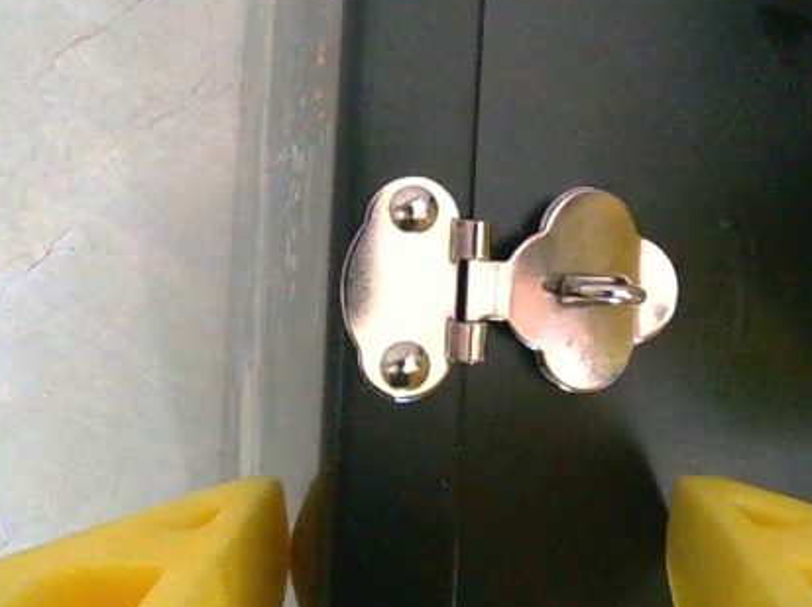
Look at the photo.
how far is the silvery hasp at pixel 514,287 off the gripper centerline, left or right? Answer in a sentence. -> The left/right displacement of the silvery hasp at pixel 514,287 relative to the tool tip is 0.4cm to the right.
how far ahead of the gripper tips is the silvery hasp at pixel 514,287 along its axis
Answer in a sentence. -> The fingertips would draw level with the silvery hasp at pixel 514,287 after a forward move of 0.5cm.
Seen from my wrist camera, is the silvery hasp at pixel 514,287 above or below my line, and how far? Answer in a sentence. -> Looking through the wrist camera, the vertical separation between the gripper's forward line and the silvery hasp at pixel 514,287 is 2.9cm up.
